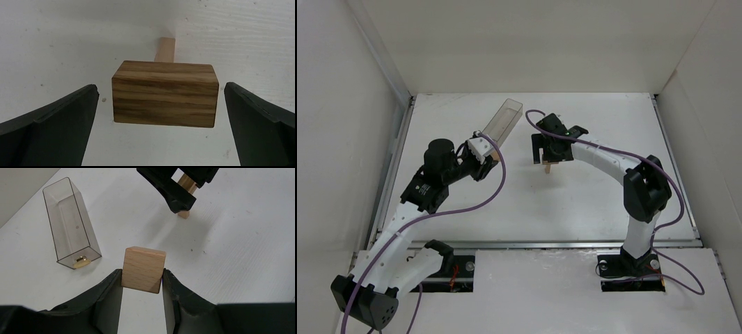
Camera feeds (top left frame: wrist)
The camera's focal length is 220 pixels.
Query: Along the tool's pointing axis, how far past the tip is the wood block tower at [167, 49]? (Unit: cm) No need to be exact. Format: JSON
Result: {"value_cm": 5}
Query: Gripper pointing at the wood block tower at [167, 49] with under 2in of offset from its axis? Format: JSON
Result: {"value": true}
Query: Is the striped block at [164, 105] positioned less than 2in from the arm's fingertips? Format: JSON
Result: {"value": true}
